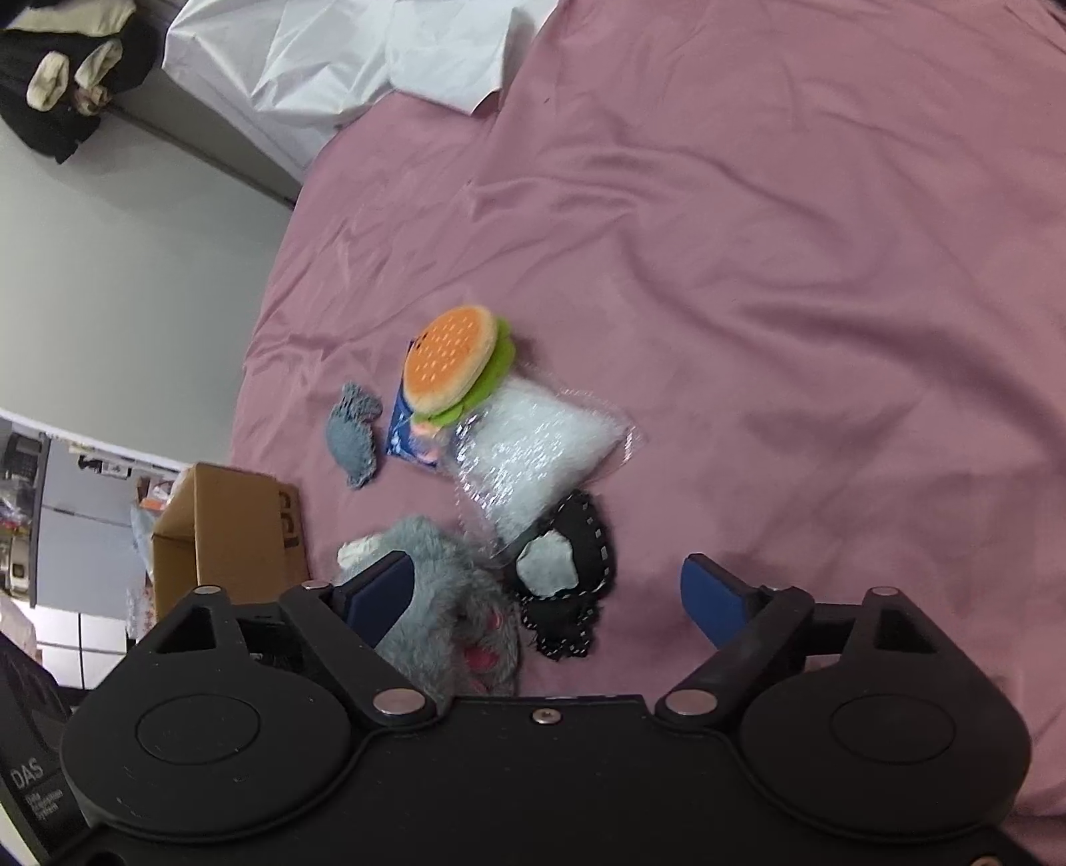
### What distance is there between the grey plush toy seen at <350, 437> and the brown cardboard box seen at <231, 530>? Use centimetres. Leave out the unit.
12.1

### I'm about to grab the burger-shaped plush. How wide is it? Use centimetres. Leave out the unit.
5.8

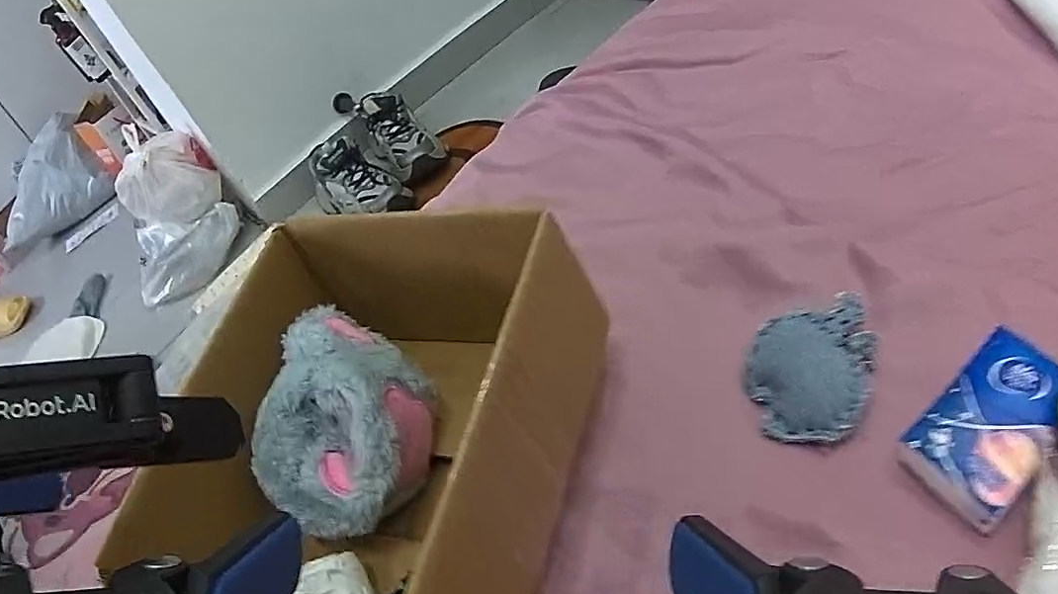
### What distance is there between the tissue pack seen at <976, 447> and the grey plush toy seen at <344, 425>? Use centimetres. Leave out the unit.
26.3

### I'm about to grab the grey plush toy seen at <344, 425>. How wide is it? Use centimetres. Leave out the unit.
8.1

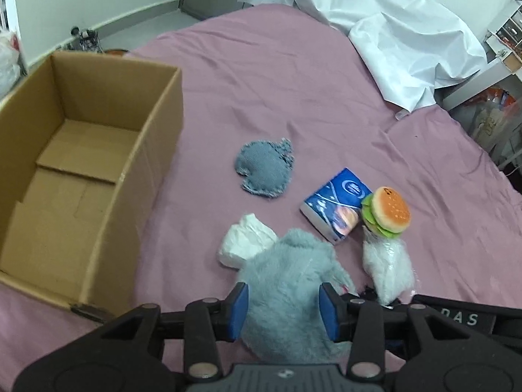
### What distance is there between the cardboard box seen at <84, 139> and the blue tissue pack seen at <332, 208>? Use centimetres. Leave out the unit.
27.5

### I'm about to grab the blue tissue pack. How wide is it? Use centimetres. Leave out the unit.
5.1

